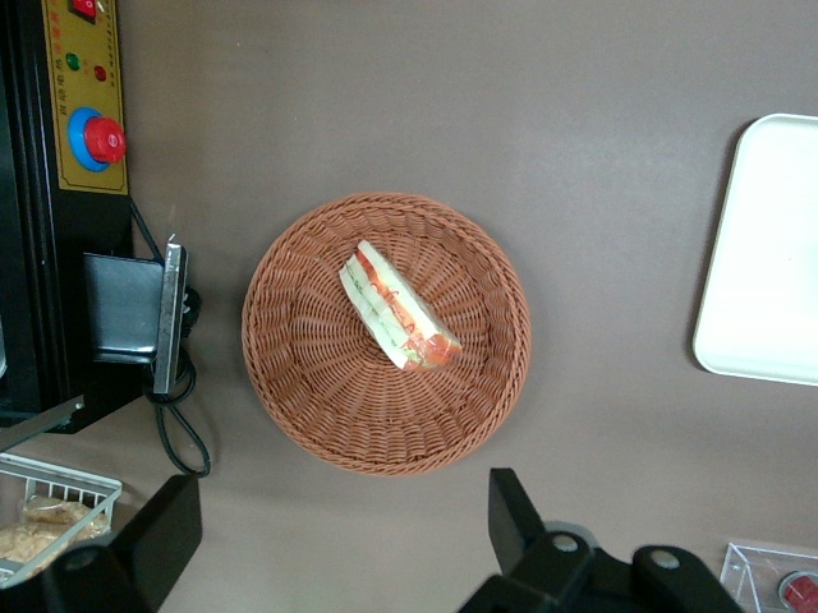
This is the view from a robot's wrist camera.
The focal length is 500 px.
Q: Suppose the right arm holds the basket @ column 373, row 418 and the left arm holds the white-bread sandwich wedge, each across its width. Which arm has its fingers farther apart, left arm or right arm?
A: Right arm
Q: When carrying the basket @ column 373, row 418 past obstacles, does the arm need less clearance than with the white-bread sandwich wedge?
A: No
